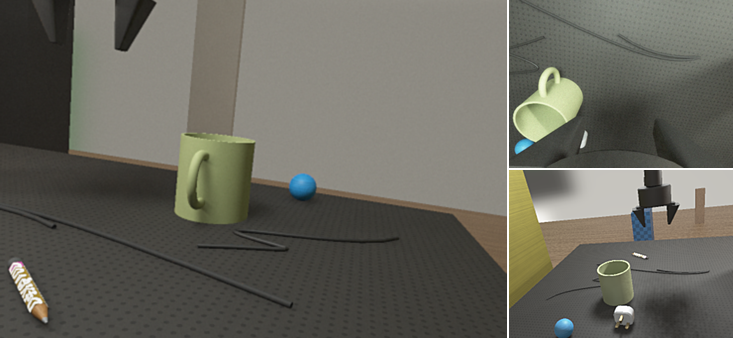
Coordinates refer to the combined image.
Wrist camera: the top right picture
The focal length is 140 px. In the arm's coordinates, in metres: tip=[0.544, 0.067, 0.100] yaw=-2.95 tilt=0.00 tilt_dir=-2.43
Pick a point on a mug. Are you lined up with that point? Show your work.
Mug: pixel (544, 116)
Going straight down, the gripper lands at: (620, 64)
Error right in the picture: about -0.148 m
Error up in the picture: about -0.100 m
Picture right, in the arm's axes = (cos(yaw), sin(yaw)) = (cos(-2.95), sin(-2.95)) = (-0.982, -0.190)
Picture up, in the arm's axes = (-sin(yaw), cos(yaw)) = (0.190, -0.982)
Move = error right * picture right + error up * picture up = -0.148 * (-0.982, -0.190) + (-0.100) * (0.190, -0.982) = (0.126, 0.126) m
Goal = tip + move = (0.544, 0.067) + (0.126, 0.126) = (0.670, 0.193) m
Length of the move = sqrt(0.126^2 + 0.126^2) = 0.178 m
Lined up (within 0.02 m)? 0.178 >= 0.02, so no
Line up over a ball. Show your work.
Ball: pixel (523, 145)
Going straight down, the gripper lands at: (620, 64)
Error right in the picture: about -0.219 m
Error up in the picture: about -0.188 m
Picture right, in the arm's axes = (cos(yaw), sin(yaw)) = (cos(-2.95), sin(-2.95)) = (-0.982, -0.190)
Picture up, in the arm's axes = (-sin(yaw), cos(yaw)) = (0.190, -0.982)
Move = error right * picture right + error up * picture up = -0.219 * (-0.982, -0.190) + (-0.188) * (0.190, -0.982) = (0.179, 0.226) m
Goal = tip + move = (0.544, 0.067) + (0.179, 0.226) = (0.723, 0.293) m
Length of the move = sqrt(0.179^2 + 0.226^2) = 0.288 m
Lined up before moving (within 0.02 m)? 0.288 >= 0.02, so no
